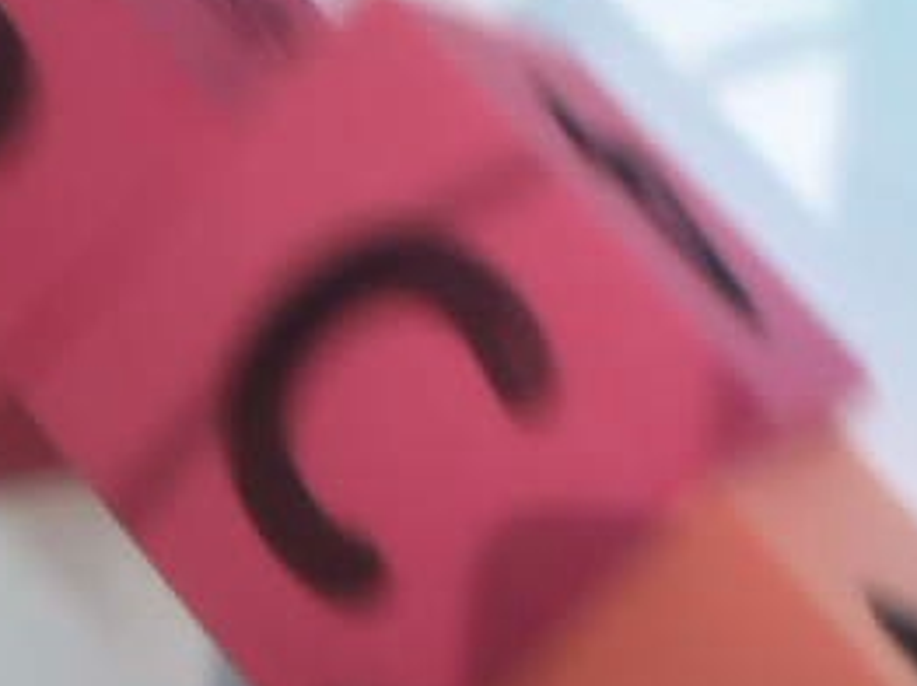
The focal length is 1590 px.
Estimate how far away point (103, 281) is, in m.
0.14
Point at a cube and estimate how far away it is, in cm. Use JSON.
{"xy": [404, 379], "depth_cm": 13.6}
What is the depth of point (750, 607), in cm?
12.8
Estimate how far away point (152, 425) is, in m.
0.14
